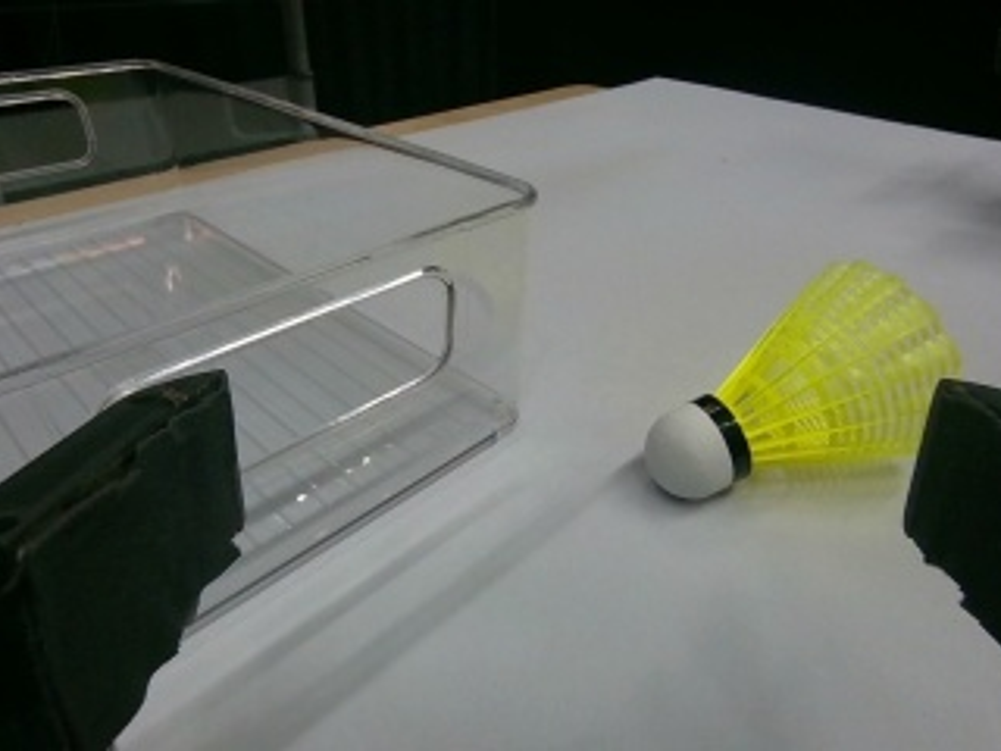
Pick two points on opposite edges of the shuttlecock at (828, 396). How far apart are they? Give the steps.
Physical size ≈ 7.3 cm
Edges: (728, 487), (928, 307)
Size in the image = √((928 - 728)² + (487 - 307)²) = 269 px
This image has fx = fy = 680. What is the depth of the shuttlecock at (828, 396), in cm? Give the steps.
Distance from the camera = focal length · physical size / size in the image = 680 · 7.3 / 269 = 18.5 cm
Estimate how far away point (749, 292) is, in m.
0.315
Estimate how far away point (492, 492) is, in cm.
20.0
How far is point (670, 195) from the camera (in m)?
0.418
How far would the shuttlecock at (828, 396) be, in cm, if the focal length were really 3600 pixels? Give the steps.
Distance from the camera = focal length · physical size / size in the image = 3600 · 7.3 / 269 = 97.7 cm
